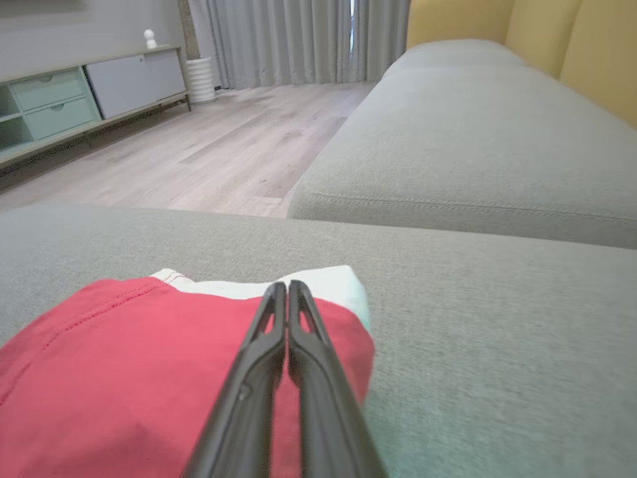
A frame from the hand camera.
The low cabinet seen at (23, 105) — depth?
61.0in.
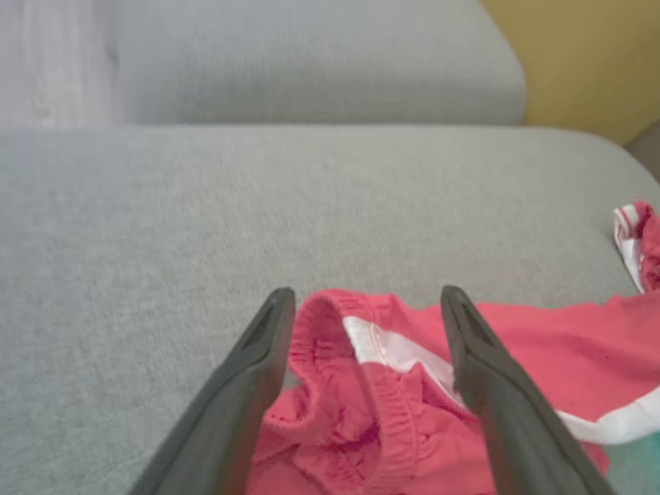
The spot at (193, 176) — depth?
9.7in.
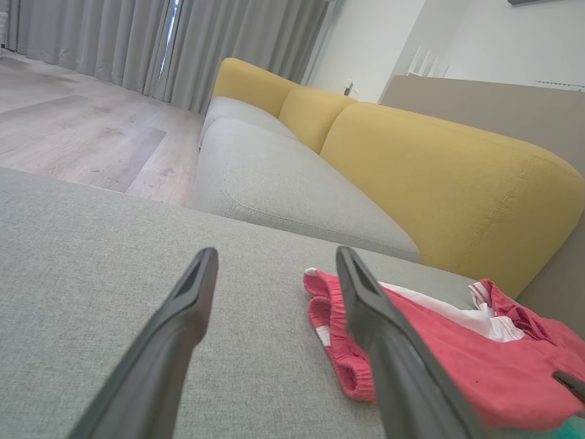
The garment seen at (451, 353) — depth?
10.2in.
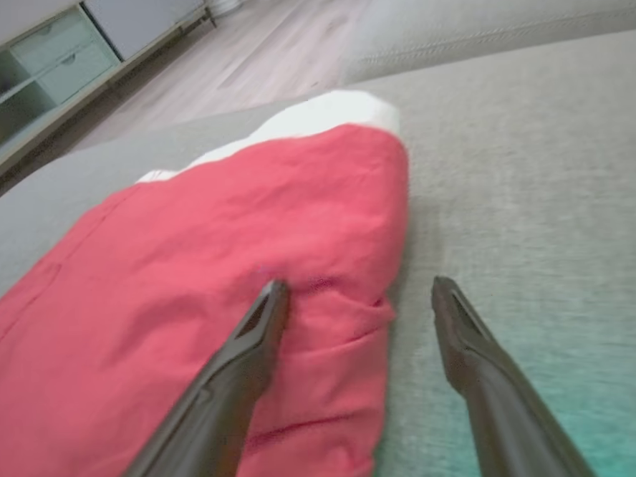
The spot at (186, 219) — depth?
5.6in.
